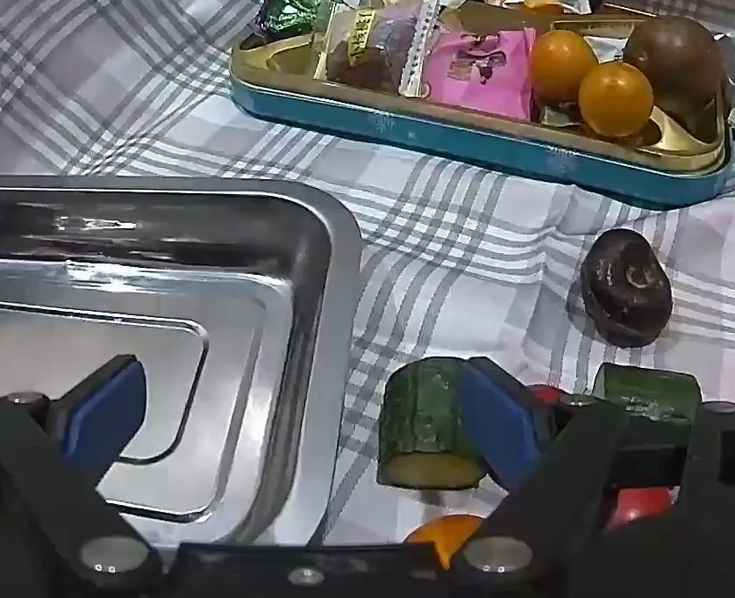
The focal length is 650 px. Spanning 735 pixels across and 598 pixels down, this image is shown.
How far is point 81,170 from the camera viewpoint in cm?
35.7

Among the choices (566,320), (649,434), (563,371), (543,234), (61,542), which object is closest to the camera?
(61,542)

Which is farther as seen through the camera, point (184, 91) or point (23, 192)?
point (184, 91)

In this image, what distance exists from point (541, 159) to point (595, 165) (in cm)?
2.8

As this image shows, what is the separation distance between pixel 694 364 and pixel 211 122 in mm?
297

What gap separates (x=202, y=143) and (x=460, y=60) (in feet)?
0.509

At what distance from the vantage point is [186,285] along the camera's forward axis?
278 mm

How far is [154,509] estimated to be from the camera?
0.208 metres

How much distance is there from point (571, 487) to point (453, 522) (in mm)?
121

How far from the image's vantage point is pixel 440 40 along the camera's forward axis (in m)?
0.345

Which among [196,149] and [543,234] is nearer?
[543,234]

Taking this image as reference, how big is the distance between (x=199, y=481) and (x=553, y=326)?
0.491 feet

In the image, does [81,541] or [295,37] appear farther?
[295,37]

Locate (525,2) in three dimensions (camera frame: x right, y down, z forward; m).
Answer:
(0.112, -0.199, 0.406)

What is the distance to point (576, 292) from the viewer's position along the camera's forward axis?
27.4 centimetres

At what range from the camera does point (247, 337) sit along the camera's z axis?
10.23 inches

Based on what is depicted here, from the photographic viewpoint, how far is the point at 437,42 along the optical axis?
0.340 m

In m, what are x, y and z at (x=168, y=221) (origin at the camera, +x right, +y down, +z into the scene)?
(-0.089, -0.033, 0.281)

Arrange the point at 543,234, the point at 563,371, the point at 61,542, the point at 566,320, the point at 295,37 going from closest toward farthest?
1. the point at 61,542
2. the point at 563,371
3. the point at 566,320
4. the point at 543,234
5. the point at 295,37

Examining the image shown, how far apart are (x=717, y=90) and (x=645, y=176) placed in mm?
91

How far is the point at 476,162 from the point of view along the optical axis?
33.9 centimetres

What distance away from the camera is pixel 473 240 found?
301 mm

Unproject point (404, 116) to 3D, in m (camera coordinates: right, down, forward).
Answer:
(0.020, -0.096, 0.335)
